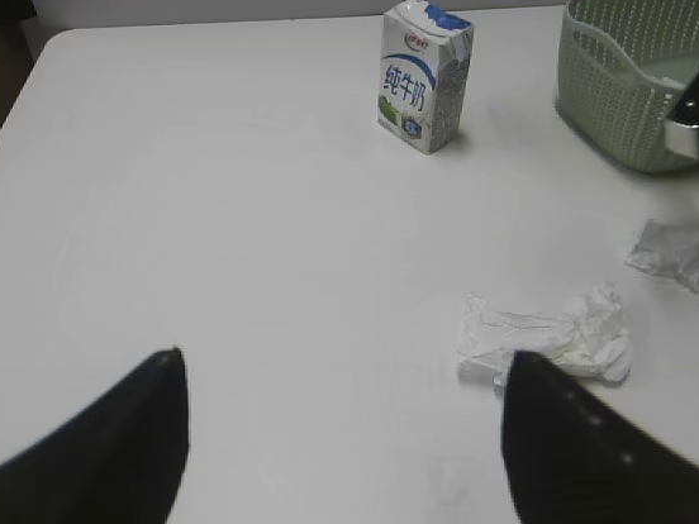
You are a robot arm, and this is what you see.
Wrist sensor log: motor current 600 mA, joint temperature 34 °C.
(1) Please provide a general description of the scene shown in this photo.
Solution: The photo shows a largely empty white surface with a carton and a green perforated basket towards the back. A crumpled white tissue-like item lies on the right side, and a greyish crumpled item is partly visible at the right edge. Two dark, blurred gripper fingers appear in the foreground.
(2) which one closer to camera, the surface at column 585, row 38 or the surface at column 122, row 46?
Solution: The surface at column 585, row 38, it seems.
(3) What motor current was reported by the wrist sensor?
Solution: 600 mA.
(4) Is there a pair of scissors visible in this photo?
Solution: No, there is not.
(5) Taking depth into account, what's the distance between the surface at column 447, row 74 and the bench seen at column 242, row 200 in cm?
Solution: roughly 18.7 cm
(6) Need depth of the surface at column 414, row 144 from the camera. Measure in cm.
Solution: Around 52.6 cm.
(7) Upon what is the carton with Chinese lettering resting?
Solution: The carton is resting on the white tabletop.
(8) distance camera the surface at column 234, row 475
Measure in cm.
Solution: I'd estimate 35.4 cm.
